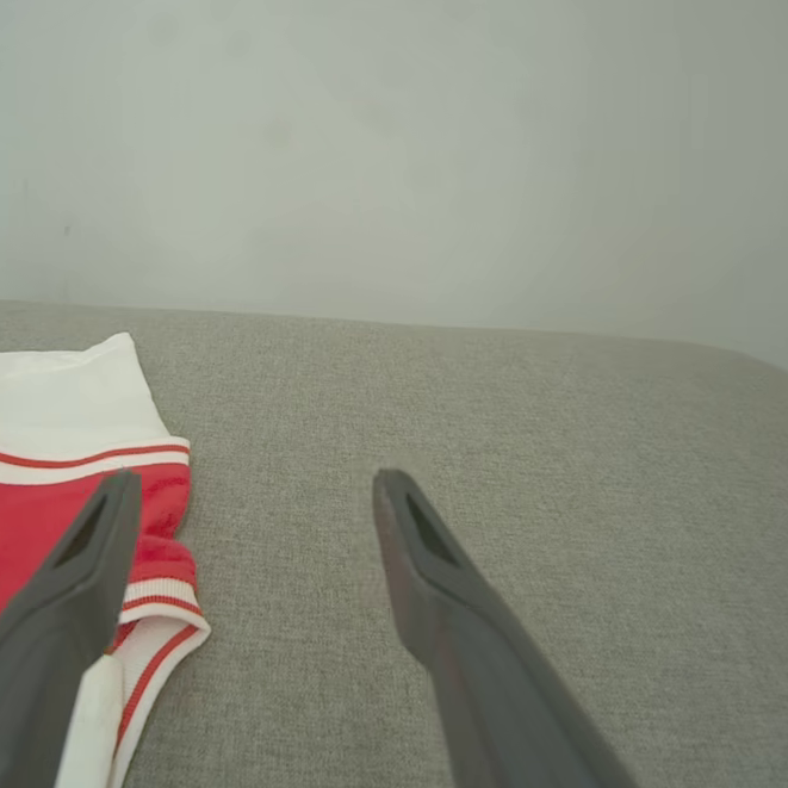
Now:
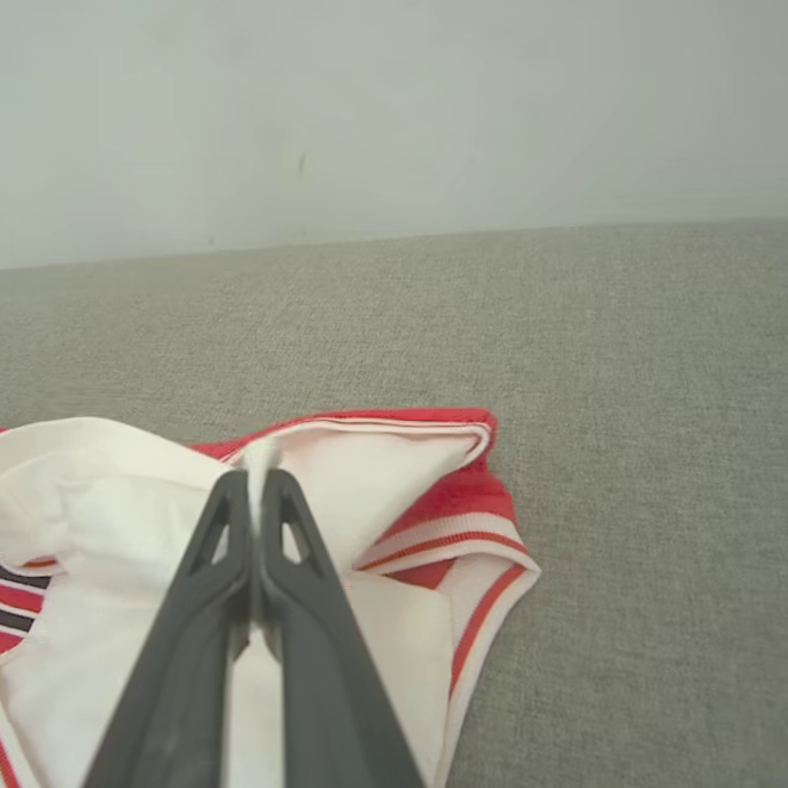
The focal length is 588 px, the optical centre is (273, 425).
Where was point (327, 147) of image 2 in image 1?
[87, 218]
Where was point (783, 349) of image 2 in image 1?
[406, 415]
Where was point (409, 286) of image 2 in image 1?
[140, 347]
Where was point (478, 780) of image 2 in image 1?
[137, 751]
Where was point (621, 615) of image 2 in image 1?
[266, 607]
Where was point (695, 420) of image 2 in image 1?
[339, 462]
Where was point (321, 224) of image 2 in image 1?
[78, 288]
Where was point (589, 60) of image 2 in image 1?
[307, 187]
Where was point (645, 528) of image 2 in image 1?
[293, 541]
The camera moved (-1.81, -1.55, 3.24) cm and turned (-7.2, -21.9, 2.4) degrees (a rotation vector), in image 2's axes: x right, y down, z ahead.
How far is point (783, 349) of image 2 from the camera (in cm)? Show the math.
Same point in image 1: (406, 415)
Lens distortion: too large to triangulate
Estimated depth ≈ 20.4 cm
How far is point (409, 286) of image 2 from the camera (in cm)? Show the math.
Same point in image 1: (140, 347)
Lens distortion: small
With the camera's turn undone = (140, 347) rotated by (7.2, 21.9, -2.4) degrees = (363, 272)
Disparity in x = 363 - 409 = -46 px
Pixels from centre = 363 - 273 = 90 px
Depth = (focal length * move right - pixels from centre * move ahead) / disparity = (588 * (-1.81) - 90 * 3.24) / (-46) = (-1064.28 - 291.6) / (-46) = -1355.88 / (-46) = 29.5 cm
